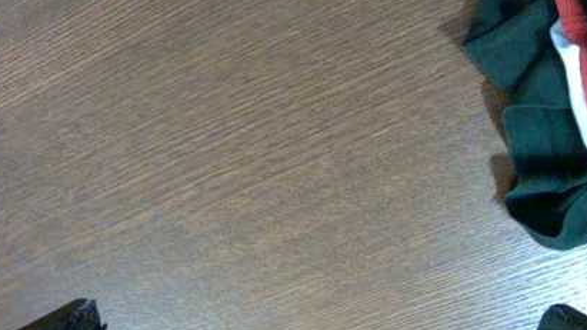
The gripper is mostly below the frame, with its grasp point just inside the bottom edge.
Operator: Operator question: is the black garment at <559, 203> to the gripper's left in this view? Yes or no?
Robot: No.
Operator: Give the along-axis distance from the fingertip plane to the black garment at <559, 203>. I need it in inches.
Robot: Roughly 5 inches.
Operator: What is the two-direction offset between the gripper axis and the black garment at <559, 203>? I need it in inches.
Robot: Right 5 inches and down 2 inches.
